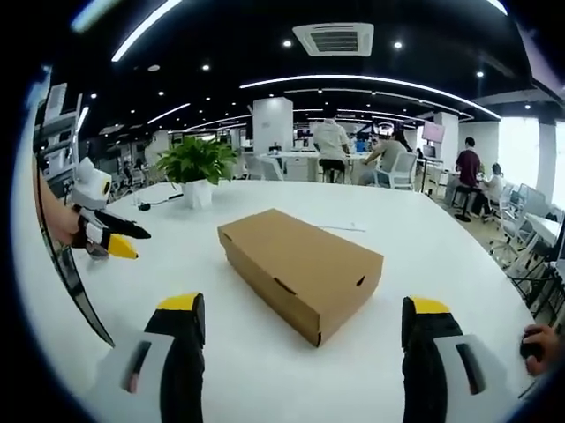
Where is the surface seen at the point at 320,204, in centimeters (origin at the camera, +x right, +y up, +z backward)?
(10.0, 4.8, -78.6)

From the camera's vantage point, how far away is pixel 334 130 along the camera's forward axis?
2520 mm

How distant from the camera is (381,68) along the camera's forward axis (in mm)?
2704

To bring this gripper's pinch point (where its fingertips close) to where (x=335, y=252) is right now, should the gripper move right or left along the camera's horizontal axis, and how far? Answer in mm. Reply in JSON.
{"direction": "right", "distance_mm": 48}

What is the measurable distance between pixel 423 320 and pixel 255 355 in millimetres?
232

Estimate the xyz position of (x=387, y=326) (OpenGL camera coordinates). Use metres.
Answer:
(0.147, -0.180, -0.236)

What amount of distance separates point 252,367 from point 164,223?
2.163ft

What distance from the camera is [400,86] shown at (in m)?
3.56

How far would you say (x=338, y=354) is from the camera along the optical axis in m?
0.20

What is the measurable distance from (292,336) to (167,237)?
1.685 ft

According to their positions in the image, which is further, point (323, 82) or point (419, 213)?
point (323, 82)

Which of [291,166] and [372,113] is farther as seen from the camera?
[372,113]

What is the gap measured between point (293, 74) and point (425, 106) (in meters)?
4.36

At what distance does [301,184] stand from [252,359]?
101.0cm

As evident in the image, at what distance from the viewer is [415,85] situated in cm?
286.2

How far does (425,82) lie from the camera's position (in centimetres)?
263.1

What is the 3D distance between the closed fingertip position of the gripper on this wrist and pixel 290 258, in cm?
14.7

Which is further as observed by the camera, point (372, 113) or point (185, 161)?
point (372, 113)

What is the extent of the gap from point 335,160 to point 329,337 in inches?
106.69

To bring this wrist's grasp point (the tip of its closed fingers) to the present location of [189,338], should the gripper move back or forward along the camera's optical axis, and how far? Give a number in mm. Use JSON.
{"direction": "back", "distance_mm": 68}

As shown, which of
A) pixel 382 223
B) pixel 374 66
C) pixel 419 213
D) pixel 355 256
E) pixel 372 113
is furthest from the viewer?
pixel 372 113

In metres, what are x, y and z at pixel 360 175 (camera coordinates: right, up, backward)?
(1.059, 0.662, -2.947)

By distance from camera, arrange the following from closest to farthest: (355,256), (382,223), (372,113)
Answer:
(355,256) < (382,223) < (372,113)

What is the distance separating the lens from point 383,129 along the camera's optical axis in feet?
9.60

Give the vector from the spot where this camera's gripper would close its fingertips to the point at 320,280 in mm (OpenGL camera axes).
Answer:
(18, -28, -98)

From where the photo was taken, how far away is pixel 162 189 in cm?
119.0

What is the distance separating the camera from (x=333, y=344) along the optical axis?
22.0 centimetres
